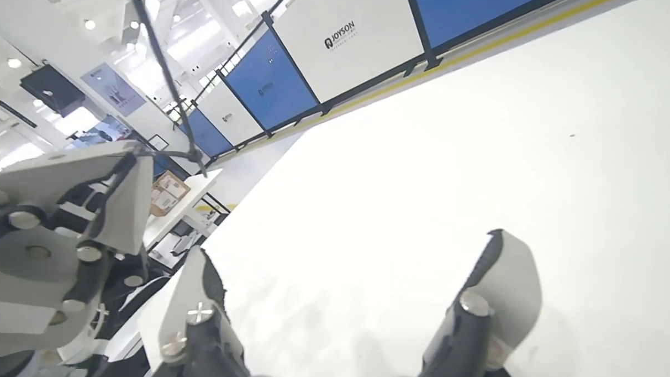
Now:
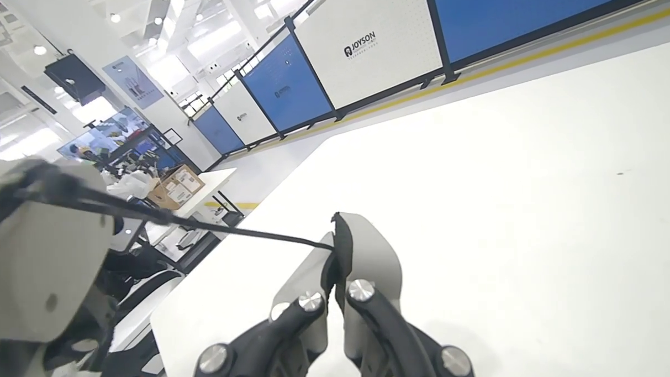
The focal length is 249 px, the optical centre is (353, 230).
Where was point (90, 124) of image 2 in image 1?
[73, 136]
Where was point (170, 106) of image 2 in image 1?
[154, 111]
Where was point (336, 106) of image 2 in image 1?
[321, 100]
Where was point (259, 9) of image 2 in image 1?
[238, 6]
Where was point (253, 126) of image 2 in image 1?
[239, 126]
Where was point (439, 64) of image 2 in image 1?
[421, 50]
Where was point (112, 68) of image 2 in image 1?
[91, 77]
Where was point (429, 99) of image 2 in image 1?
[414, 86]
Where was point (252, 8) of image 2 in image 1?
[230, 5]
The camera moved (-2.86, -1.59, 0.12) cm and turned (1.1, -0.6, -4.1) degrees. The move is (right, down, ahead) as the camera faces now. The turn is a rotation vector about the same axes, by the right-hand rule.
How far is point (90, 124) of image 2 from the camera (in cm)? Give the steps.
Match in image 1: (73, 136)
Lens distortion: small
Without the rotation = (73, 136) rotated by (-1.1, 0.6, 4.1) degrees = (88, 123)
Parallax in x = 88 - 90 = -2 px, too small to triangulate
Depth ≈ 277.2 cm
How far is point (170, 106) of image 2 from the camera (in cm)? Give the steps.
Match in image 1: (154, 111)
Lens distortion: small
Without the rotation = (154, 111) rotated by (-1.1, 0.6, 4.1) degrees = (169, 104)
Parallax in y = 104 - 106 = -2 px, too small to triangulate
Depth ≈ 312.9 cm
